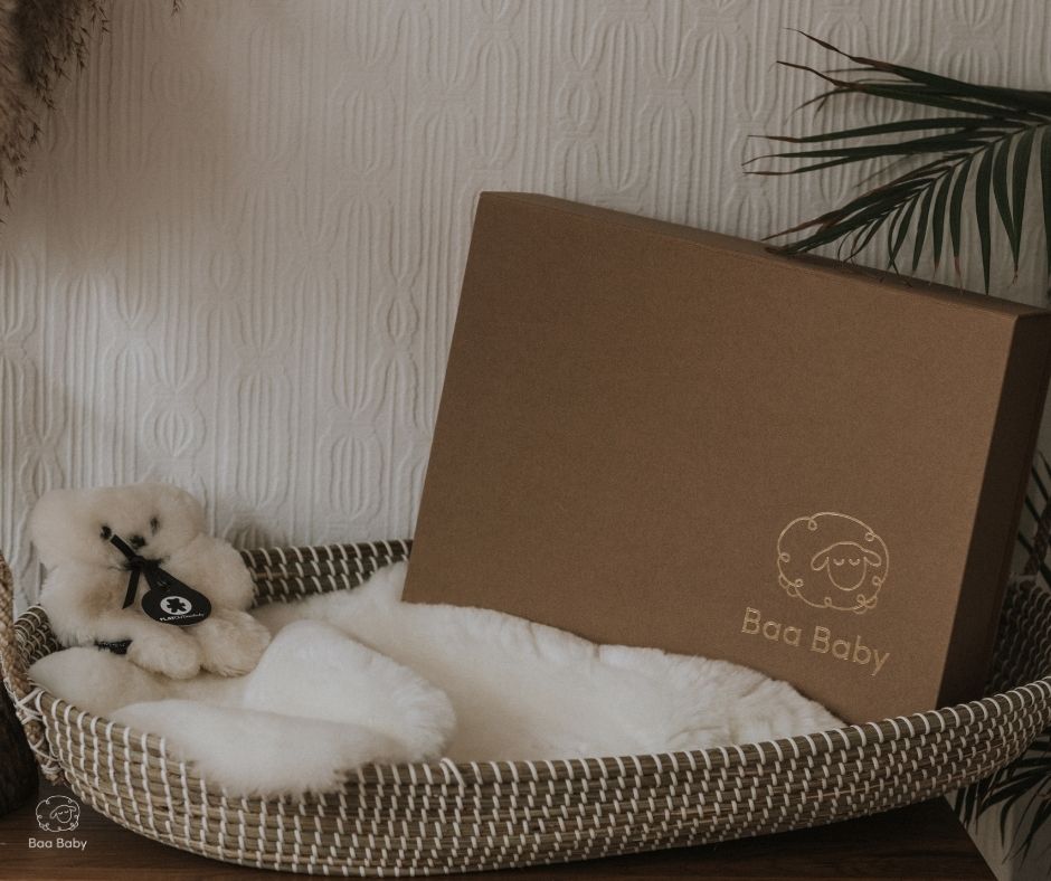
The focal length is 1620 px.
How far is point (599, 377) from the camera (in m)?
1.29
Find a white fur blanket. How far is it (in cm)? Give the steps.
Pixel: (427, 692)
Edge pixels: (36, 681), (835, 720)
Apparent size = √((835 − 36)² + (720 − 681)²) = 800 px
True size ≈ 59.1 cm
Depth = focal length × true size ÷ apparent size = 1620 × 59.1 ÷ 800 = 119.7 cm
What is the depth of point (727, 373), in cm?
124.6
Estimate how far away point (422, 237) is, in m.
1.41
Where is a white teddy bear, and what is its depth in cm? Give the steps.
Pixel: (145, 579)
Edge pixels: (36, 508), (262, 653)
Apparent size = √((262 − 36)² + (653 − 508)²) = 269 px
True size ≈ 21.2 cm
Depth = focal length × true size ÷ apparent size = 1620 × 21.2 ÷ 269 = 127.7 cm
